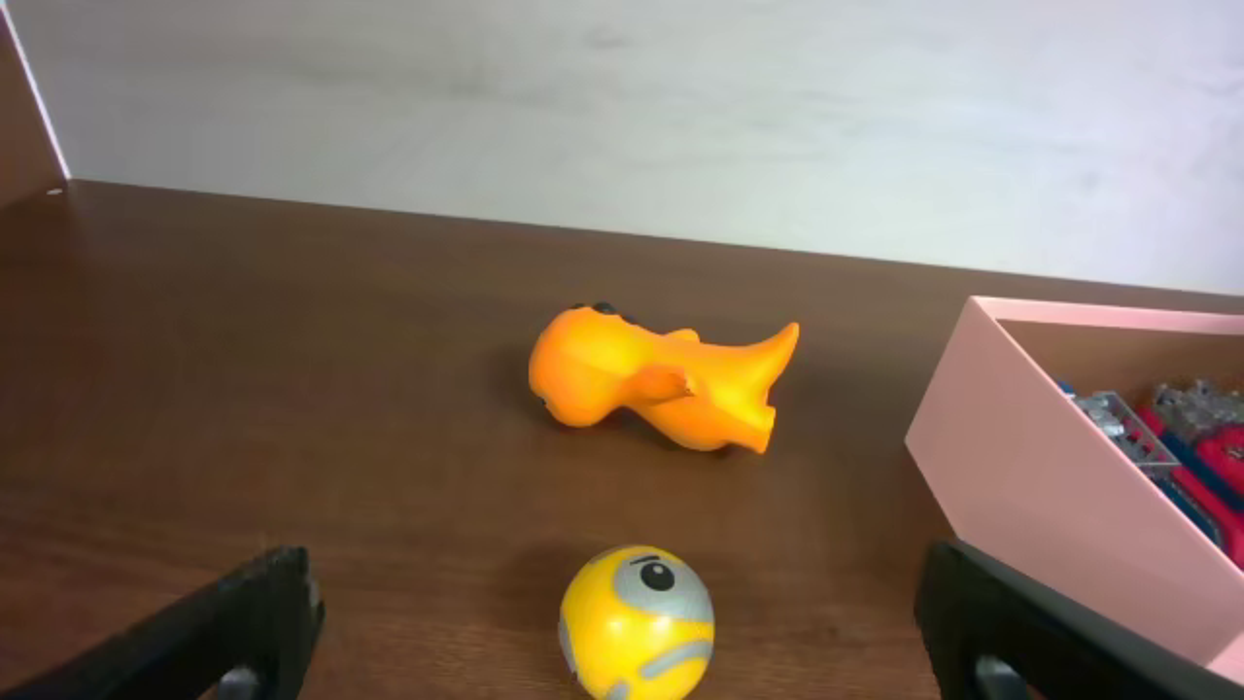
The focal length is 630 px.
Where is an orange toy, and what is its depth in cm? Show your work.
Position in the image: (692, 385)
Edges: (529, 364), (769, 389)
Size in the image = sqrt((769 - 529)^2 + (389 - 364)^2) = 241 px
True size: about 13.0 cm
Depth = focal length * true size / size in the image = 630 * 13.0 / 241 = 34.0 cm
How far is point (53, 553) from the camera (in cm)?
27.1
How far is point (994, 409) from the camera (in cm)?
29.8
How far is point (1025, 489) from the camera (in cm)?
27.4
